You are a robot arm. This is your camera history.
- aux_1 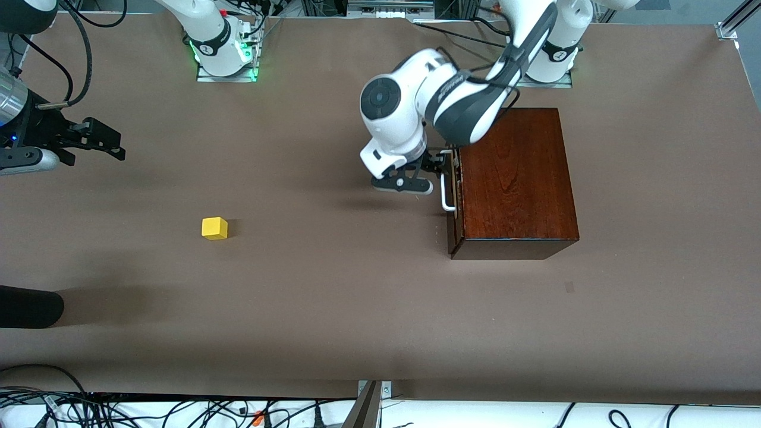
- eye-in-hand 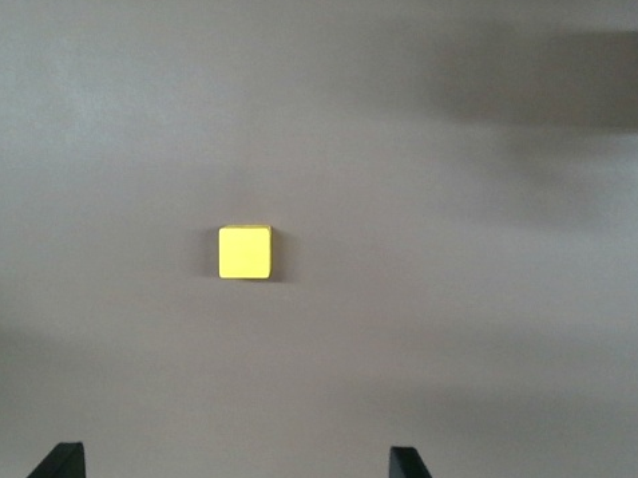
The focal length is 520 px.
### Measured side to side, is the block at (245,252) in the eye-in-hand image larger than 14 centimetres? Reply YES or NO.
NO

